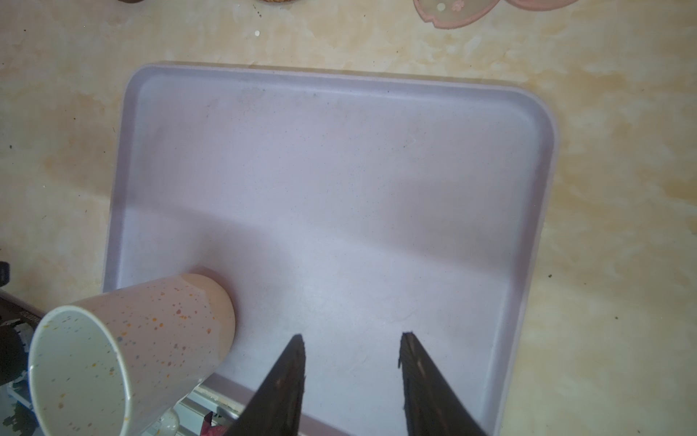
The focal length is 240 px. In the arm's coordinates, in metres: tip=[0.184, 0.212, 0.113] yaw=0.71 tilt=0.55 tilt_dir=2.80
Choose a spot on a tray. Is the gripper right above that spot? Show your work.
Tray: pixel (352, 196)
Spot straight below the gripper: (387, 278)
Error right in the picture ≈ -0.029 m
Error up in the picture ≈ 0.060 m
Picture right, in the arm's axes = (cos(yaw), sin(yaw)) = (cos(0.71), sin(0.71)) = (0.758, 0.652)
Picture up, in the arm's axes = (-sin(yaw), cos(yaw)) = (-0.652, 0.758)
Move = error right × picture right + error up × picture up = -0.029 × (0.758, 0.652) + 0.060 × (-0.652, 0.758) = (-0.061, 0.027) m
Goal = tip + move = (0.184, 0.212) + (-0.061, 0.027) = (0.123, 0.239) m
Length of the move = √((-0.061)² + 0.027²) = 0.067 m
Lined up (within 0.02 m)? 0.067 ≥ 0.02, so no
